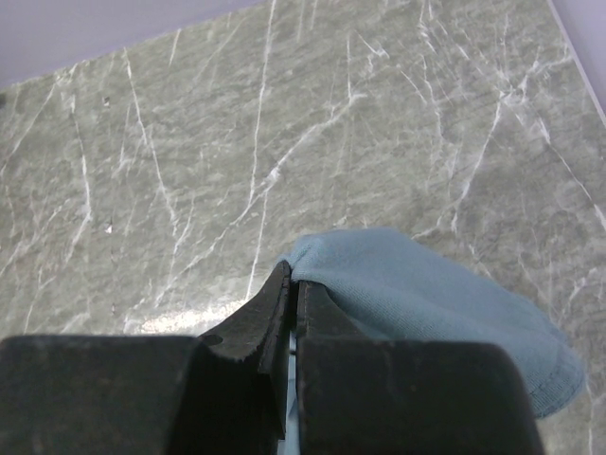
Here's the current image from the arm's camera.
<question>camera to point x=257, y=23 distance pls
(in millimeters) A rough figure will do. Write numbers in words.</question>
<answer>Five hundred twenty-three millimetres</answer>
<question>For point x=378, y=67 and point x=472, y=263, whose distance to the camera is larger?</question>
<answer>Point x=378, y=67</answer>
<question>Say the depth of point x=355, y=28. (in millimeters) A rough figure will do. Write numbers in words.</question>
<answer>Four hundred eighty-eight millimetres</answer>
